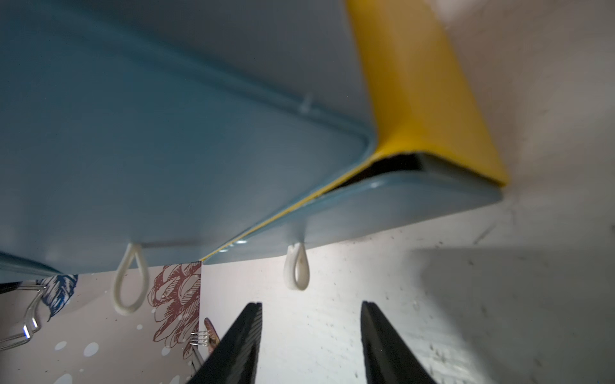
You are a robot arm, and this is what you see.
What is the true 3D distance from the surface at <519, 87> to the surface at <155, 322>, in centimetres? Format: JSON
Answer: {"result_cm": 73.9}
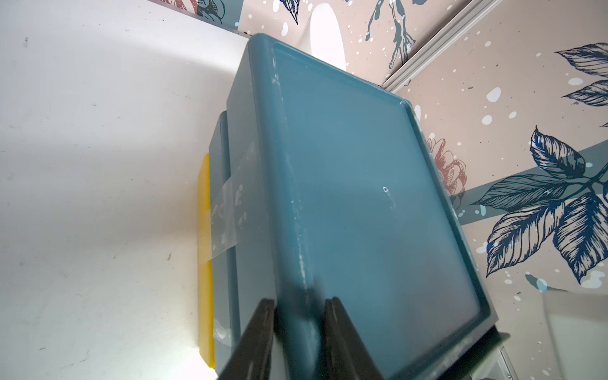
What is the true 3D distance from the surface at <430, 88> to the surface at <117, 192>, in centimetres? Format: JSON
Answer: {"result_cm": 86.9}
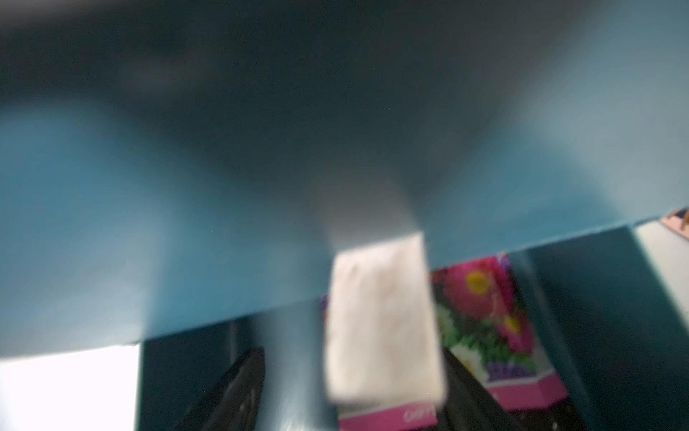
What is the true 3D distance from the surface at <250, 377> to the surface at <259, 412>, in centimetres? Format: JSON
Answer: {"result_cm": 8.0}
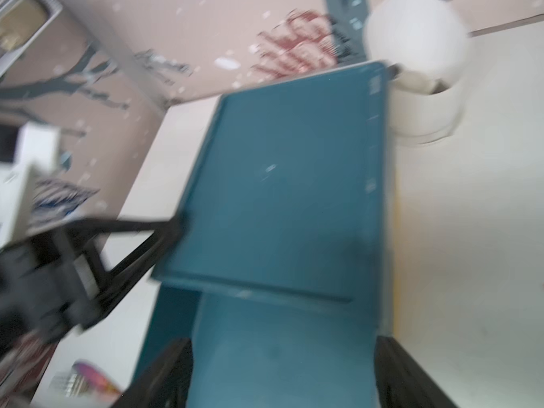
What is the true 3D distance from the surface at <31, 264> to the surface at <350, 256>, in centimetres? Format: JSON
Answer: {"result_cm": 20.0}
